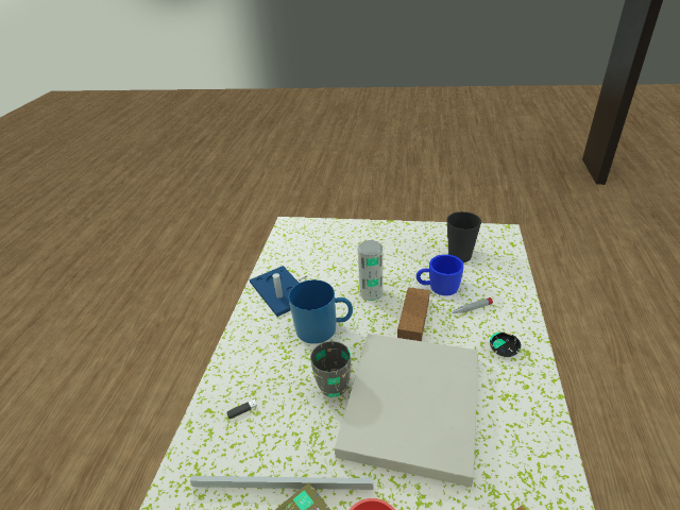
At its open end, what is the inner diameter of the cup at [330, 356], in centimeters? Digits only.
6.8
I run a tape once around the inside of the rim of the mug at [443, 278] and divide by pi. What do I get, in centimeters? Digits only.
6.5
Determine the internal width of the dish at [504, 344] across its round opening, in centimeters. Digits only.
5.1
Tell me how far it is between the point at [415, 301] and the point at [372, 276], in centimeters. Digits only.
10.5
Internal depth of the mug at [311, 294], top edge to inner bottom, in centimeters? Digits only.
9.4
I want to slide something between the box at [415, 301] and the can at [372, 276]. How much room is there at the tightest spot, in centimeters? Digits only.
5.6
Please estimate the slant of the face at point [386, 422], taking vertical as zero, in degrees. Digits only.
90
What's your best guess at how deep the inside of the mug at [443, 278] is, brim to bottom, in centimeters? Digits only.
5.9
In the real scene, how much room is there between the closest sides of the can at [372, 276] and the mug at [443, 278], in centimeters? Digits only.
7.5
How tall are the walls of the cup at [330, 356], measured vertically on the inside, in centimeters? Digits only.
7.8
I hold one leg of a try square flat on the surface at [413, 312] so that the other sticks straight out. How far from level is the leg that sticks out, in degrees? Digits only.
90
